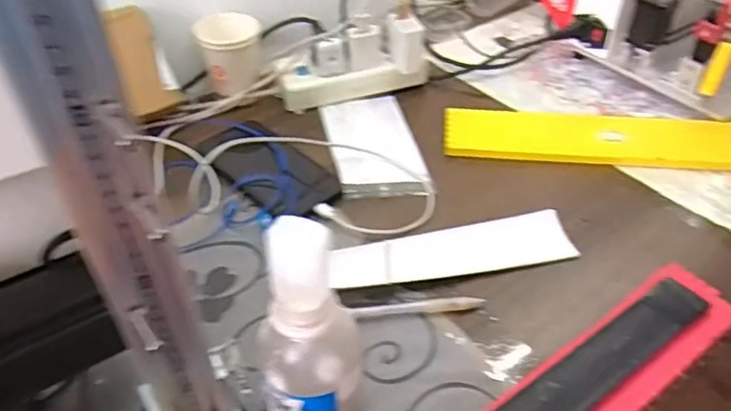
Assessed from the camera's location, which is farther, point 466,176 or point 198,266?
point 466,176

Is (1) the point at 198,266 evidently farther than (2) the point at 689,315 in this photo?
Yes

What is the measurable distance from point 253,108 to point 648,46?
0.518m

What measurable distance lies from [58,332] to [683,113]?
714 millimetres

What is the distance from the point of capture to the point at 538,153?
668 millimetres

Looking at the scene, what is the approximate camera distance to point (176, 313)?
0.335m

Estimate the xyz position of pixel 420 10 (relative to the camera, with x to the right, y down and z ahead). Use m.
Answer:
(0.083, -0.294, 0.888)

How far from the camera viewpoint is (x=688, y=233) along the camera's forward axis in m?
0.570

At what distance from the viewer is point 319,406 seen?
0.377 m

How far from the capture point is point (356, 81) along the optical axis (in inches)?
29.27

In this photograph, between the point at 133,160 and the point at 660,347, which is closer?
the point at 133,160

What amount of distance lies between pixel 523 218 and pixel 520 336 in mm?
144

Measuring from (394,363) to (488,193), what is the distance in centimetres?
23.2

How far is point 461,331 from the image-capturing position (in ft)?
1.599

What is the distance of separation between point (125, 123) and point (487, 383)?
1.068 feet

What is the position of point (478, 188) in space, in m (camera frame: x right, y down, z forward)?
(0.121, -0.018, 0.624)

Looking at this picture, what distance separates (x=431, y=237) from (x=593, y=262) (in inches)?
5.95

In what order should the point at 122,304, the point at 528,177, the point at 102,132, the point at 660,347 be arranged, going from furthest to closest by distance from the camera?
1. the point at 528,177
2. the point at 660,347
3. the point at 122,304
4. the point at 102,132

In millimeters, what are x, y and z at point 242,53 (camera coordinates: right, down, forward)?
(-150, -185, 725)

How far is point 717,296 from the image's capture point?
49.5 cm

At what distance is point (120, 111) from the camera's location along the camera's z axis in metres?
0.249

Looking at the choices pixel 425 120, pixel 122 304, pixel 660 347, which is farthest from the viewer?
pixel 425 120

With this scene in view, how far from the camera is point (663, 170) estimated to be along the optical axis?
65.5 cm
